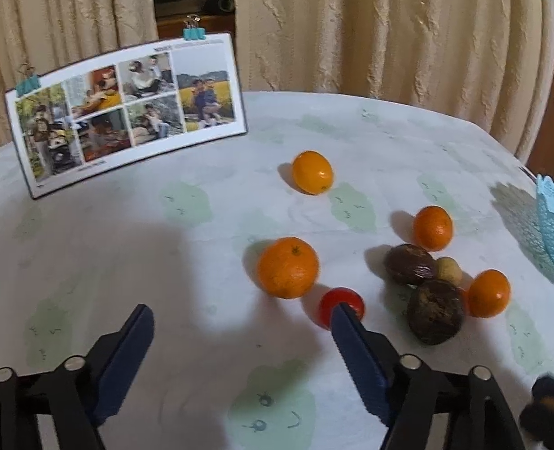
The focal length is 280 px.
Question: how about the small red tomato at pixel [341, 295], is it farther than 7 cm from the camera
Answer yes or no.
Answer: Yes.

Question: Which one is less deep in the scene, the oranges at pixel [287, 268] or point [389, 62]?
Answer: The oranges at pixel [287, 268].

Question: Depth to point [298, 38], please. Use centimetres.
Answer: 53.4 cm.

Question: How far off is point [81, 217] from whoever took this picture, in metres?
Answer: 0.221 m.

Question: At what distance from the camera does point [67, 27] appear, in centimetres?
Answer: 33.6 cm.

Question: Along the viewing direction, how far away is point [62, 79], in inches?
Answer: 8.2 in.

